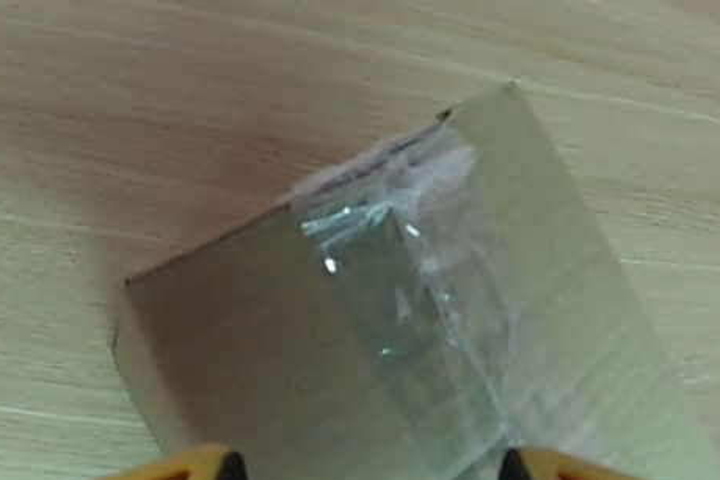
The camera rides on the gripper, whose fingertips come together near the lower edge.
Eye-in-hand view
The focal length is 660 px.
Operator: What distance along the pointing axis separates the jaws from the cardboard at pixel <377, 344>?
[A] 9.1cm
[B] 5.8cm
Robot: [B]
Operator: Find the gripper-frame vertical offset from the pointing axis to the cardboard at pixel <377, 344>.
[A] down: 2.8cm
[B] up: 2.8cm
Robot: [A]
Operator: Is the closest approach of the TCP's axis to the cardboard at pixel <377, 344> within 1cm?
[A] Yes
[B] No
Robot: [B]
